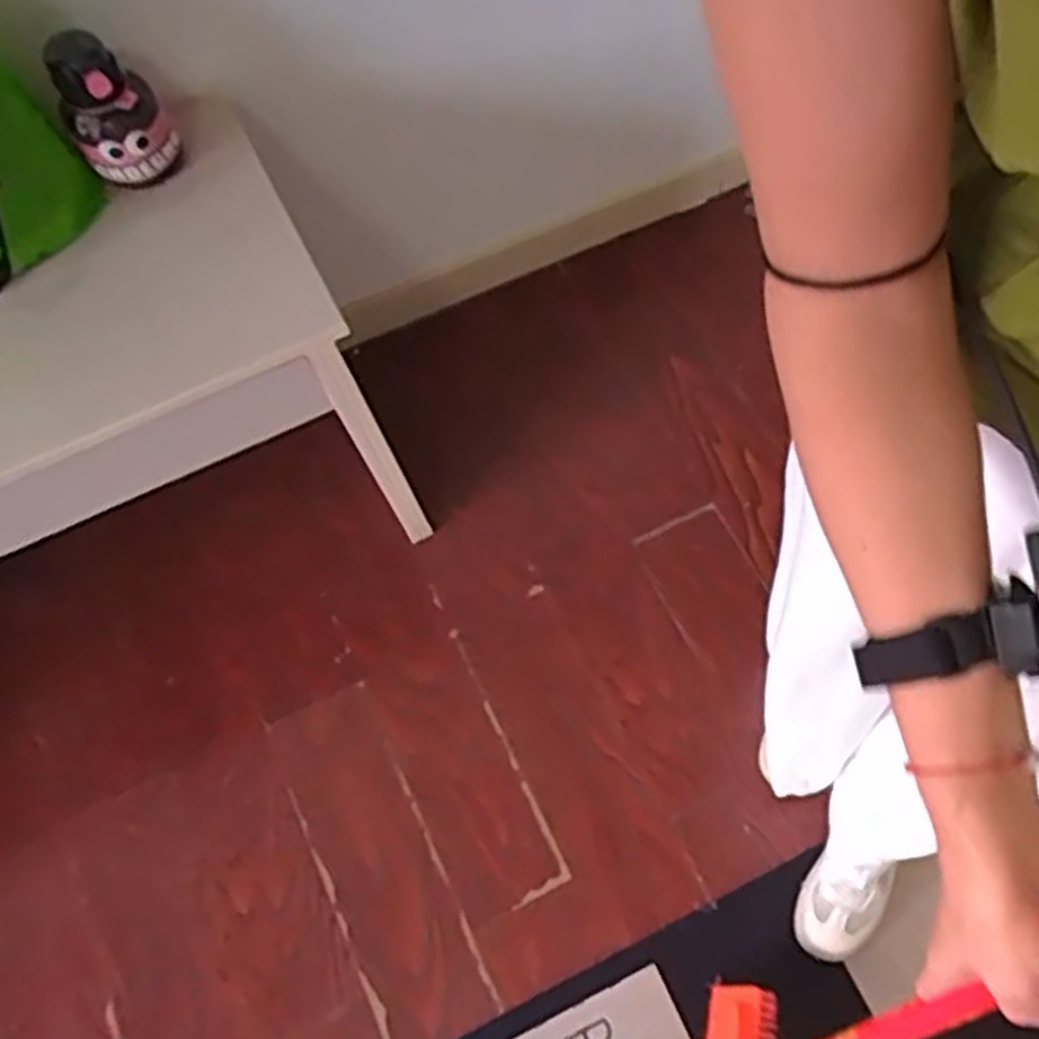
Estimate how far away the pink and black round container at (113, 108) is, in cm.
100.4
